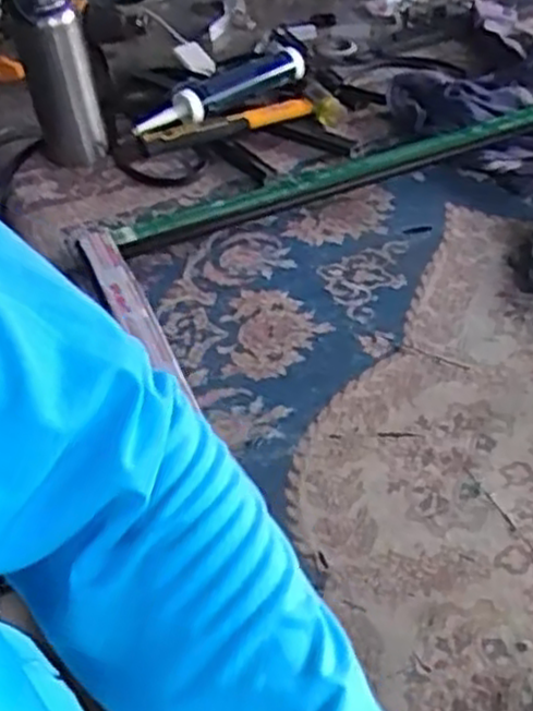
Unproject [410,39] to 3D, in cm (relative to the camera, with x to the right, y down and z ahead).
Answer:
(25.3, -55.1, 139.9)

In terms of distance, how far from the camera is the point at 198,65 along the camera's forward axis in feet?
4.489

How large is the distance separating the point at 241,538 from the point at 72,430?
86 millimetres

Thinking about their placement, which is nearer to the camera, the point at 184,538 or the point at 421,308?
the point at 184,538

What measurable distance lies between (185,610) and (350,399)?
490mm

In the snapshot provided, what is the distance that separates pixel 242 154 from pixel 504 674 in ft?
2.647

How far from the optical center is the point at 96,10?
1405 millimetres

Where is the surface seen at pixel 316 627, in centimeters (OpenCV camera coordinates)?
(2.2, 11.8, 34.3)

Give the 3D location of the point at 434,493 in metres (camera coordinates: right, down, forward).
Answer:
(0.153, 0.126, 0.718)

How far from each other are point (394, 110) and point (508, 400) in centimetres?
61.5

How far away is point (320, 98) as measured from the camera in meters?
1.197

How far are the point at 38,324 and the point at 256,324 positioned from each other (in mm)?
594

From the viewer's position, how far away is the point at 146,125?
3.832 feet

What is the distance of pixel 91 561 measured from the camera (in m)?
0.348

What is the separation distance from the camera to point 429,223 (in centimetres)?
102.6

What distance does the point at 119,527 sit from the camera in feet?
1.119

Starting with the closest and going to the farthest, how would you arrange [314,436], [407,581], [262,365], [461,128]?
[407,581]
[314,436]
[262,365]
[461,128]

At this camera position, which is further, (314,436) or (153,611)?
(314,436)

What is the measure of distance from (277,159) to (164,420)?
2.864 feet

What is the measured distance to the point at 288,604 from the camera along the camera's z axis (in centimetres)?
34.2

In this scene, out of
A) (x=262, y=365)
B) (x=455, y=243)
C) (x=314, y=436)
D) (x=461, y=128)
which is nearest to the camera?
(x=314, y=436)

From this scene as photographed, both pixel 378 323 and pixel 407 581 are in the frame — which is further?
pixel 378 323

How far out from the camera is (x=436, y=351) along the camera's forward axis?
2.781 feet
